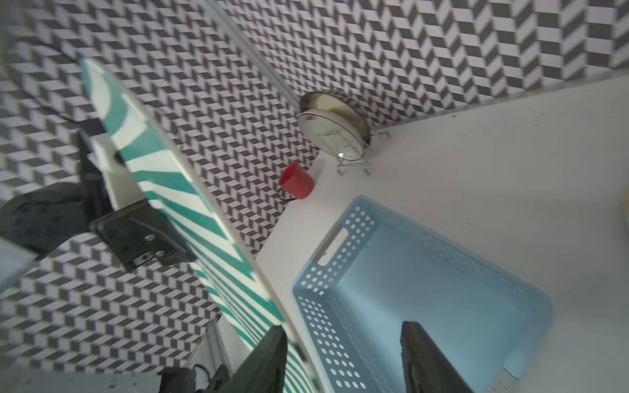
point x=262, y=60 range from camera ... 683 mm
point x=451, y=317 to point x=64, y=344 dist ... 843 mm
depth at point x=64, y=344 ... 528 mm
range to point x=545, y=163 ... 300 mm
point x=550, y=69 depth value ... 338 mm
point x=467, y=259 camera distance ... 251 mm
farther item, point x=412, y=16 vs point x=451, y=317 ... point x=412, y=16
